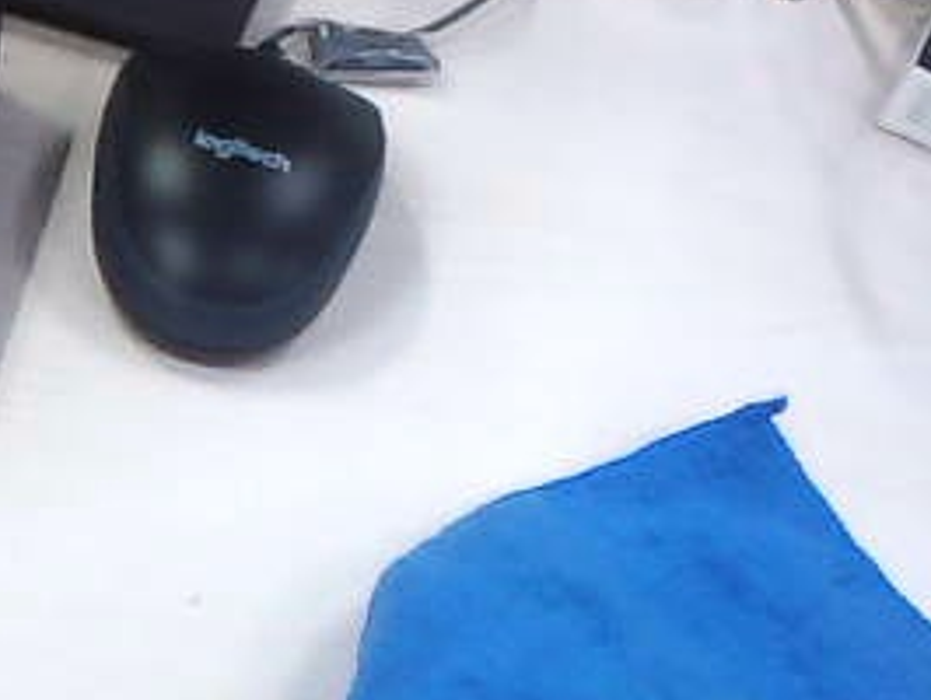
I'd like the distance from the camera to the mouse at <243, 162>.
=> 32.0 cm.
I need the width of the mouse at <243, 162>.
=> 6.0 cm.
